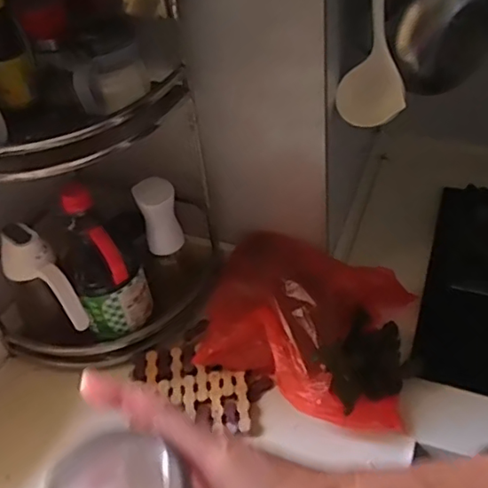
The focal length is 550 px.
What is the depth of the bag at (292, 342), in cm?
75.0
